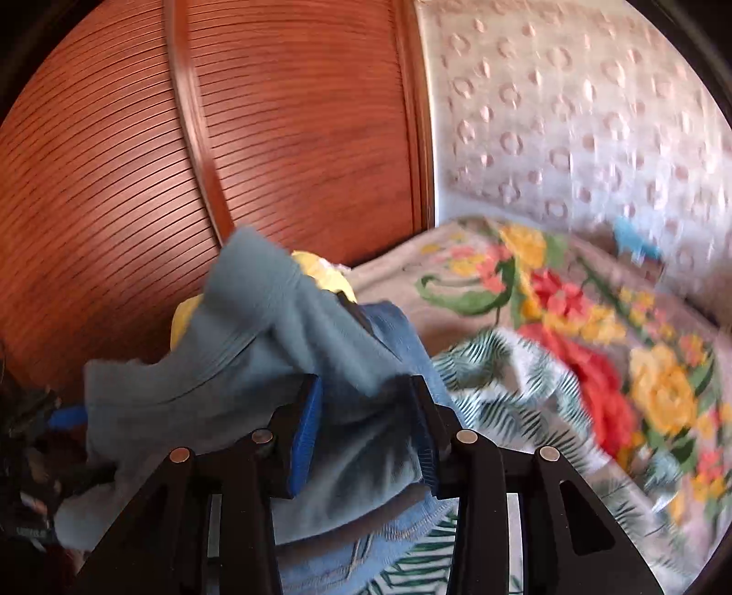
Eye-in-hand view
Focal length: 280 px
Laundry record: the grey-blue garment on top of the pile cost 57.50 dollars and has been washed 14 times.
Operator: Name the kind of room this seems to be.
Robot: A bedroom
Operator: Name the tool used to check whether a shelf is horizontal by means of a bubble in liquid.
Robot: A spirit level
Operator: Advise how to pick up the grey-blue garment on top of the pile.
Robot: Pinch a raised fold of the grey-blue fabric and lift slowly so the clothes underneath aren't dragged along.
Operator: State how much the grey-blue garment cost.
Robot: The grey-blue garment cost 57.50 dollars.
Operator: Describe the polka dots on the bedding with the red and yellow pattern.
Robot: The bedding with red and yellow on it has a flower pattern, not polka dots.
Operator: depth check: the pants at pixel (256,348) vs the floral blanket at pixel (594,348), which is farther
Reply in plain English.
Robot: The floral blanket is farther.
